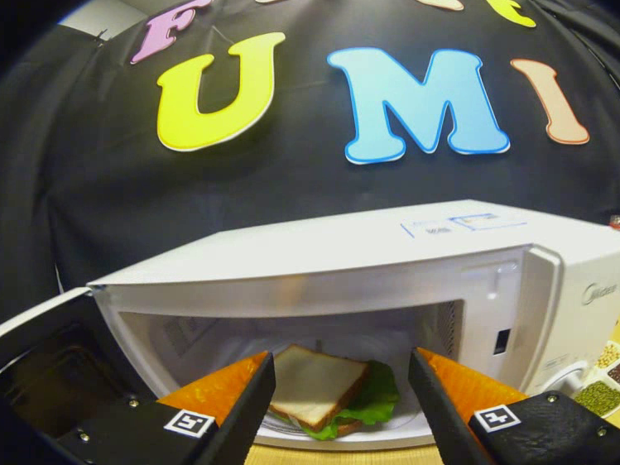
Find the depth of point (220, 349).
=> approximately 32.2 cm
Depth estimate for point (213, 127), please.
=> approximately 45.3 cm
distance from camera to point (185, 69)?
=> approximately 46.8 cm
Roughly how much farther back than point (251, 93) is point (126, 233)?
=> approximately 6.9 cm
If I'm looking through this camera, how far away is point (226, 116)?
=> approximately 44.9 cm
